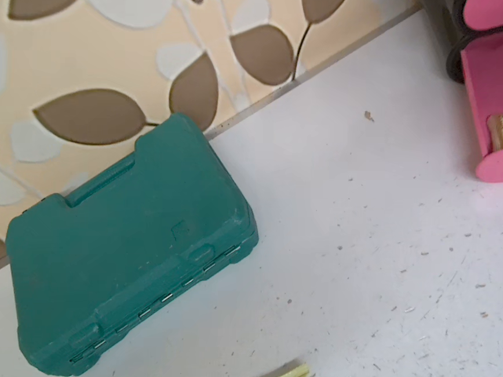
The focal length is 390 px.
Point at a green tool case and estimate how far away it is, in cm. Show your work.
Position in the image: (108, 249)
Opposite edges: (17, 316), (230, 176)
Span in pixels = √((230 - 17)² + (316 - 176)²) = 255 px
Actual span ≈ 23.9 cm
Distance from the camera = focal length · actual span / span in pixels = 390 · 23.9 / 255 = 36.6 cm
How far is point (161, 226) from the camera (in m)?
0.382
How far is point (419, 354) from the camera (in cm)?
32.3
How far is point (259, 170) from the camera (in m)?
0.463
